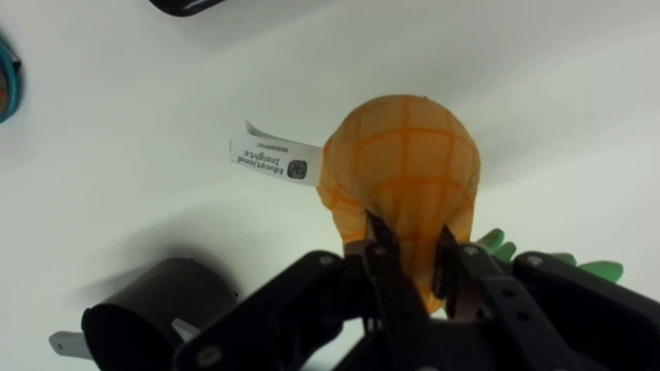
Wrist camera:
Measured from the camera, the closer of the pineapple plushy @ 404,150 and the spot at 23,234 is the pineapple plushy @ 404,150.
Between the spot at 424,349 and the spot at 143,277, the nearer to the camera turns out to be the spot at 424,349.
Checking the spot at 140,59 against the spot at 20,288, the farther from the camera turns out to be the spot at 20,288.
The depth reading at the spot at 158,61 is 32.5 cm.
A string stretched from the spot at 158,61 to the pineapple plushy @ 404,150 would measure 26.6 cm.
